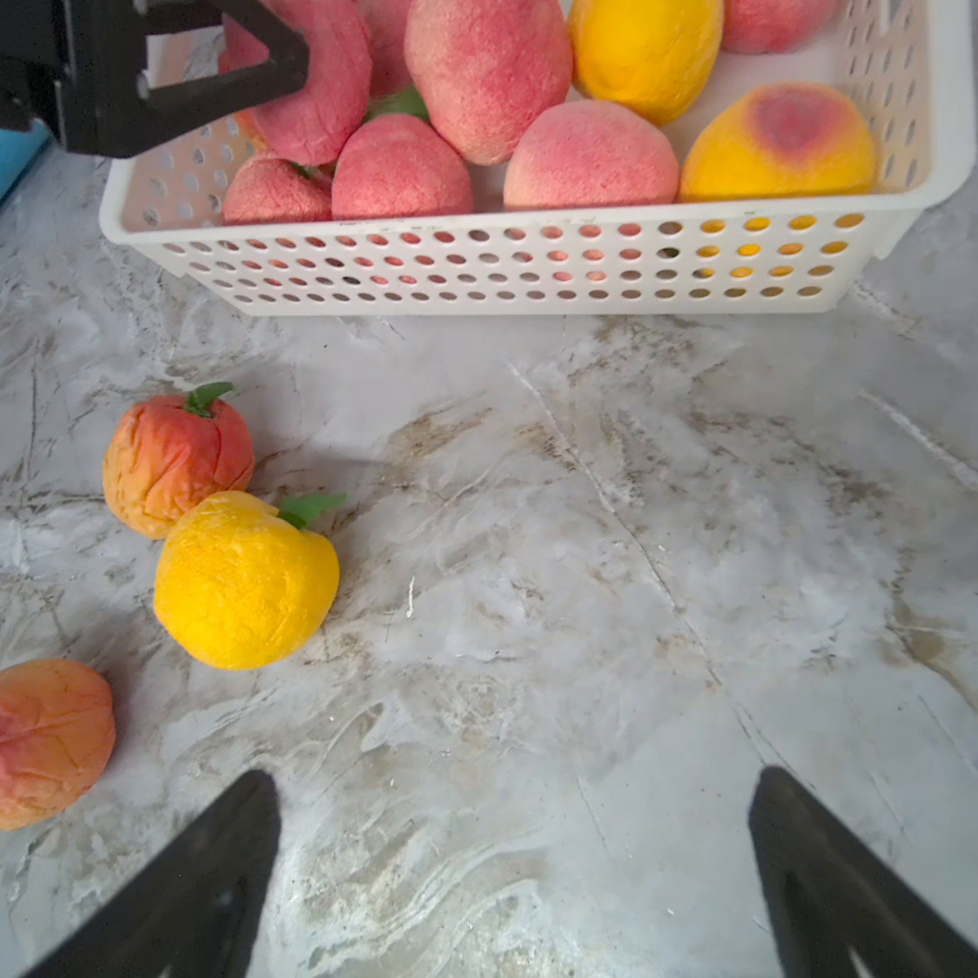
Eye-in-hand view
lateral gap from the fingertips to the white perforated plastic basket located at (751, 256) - 8.9 centimeters right
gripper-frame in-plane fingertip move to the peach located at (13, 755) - 21.1 centimeters left, 10.9 centimeters down
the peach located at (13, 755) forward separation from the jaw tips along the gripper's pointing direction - 9.4 centimeters
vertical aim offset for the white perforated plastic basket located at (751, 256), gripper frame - 6.7 centimeters up
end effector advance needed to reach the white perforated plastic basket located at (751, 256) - 16.3 centimeters
